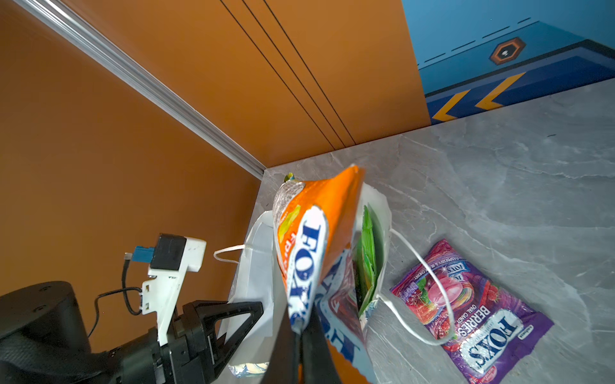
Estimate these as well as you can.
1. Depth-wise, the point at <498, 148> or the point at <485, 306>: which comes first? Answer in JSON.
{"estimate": "point at <485, 306>"}
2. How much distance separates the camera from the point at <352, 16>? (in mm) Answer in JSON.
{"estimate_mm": 386}
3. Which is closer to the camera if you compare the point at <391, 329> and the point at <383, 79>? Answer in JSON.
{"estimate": "point at <391, 329>"}
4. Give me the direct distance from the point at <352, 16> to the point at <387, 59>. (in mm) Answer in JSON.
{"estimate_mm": 107}
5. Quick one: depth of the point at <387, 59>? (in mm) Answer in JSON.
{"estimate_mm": 437}
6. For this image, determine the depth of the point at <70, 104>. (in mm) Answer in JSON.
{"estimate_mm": 489}
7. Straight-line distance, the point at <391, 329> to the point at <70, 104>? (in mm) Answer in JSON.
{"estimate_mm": 812}
